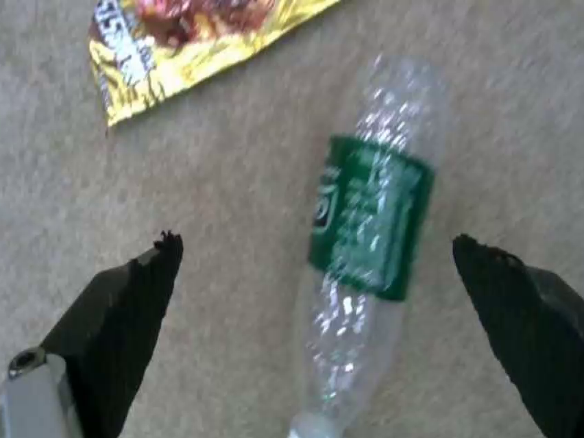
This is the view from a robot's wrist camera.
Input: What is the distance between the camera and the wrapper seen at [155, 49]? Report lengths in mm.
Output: Approximately 226 mm.
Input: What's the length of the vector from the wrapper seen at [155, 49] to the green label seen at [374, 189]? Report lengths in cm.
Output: It comes to 17.0 cm.
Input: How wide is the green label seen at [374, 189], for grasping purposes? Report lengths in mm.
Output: Somewhere near 54 mm.
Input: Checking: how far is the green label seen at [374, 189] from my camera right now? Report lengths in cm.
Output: Roughly 16.2 cm.
